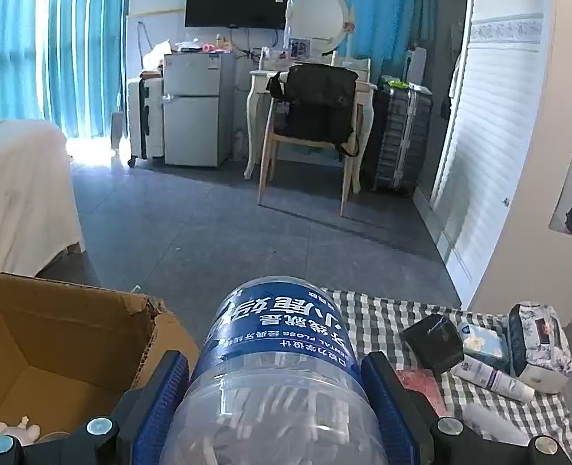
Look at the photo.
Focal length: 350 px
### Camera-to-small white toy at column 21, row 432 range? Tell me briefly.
Roughly 0.24 m.

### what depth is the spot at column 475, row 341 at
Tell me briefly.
Around 0.39 m.

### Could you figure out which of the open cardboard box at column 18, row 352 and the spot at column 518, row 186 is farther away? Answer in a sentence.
The spot at column 518, row 186, it's more distant.

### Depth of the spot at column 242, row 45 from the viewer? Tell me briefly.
Around 2.31 m.

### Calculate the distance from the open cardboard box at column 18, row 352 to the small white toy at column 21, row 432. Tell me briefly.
Around 0.12 m, point to point.

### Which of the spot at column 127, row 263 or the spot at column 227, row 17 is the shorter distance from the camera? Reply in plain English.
The spot at column 127, row 263, by the look of it.

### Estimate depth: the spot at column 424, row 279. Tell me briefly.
Around 1.48 m.

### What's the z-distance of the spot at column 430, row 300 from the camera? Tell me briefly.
1.35 m.

